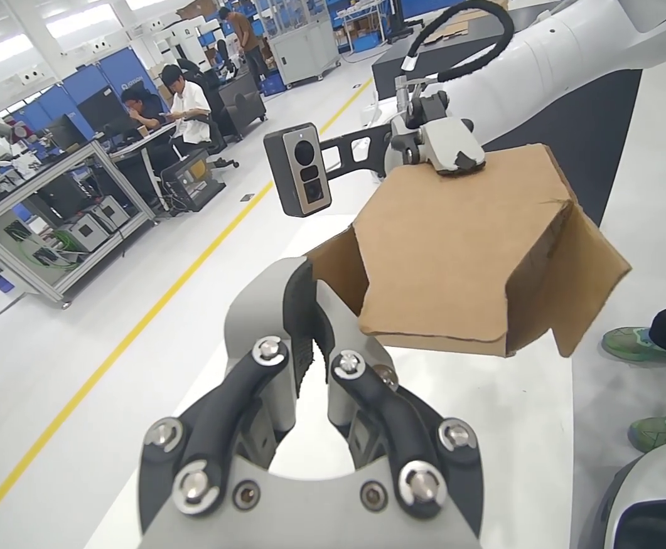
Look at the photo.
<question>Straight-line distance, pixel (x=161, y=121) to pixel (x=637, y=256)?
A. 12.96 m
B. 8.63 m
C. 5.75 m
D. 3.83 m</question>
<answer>D.</answer>
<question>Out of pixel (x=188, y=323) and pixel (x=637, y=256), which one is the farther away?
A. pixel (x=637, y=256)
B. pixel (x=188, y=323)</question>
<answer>B.</answer>
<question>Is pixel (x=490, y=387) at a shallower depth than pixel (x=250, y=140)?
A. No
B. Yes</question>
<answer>B.</answer>
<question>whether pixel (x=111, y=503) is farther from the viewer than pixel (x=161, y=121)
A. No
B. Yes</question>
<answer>A.</answer>
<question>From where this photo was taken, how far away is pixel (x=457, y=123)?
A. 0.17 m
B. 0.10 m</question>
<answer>A.</answer>
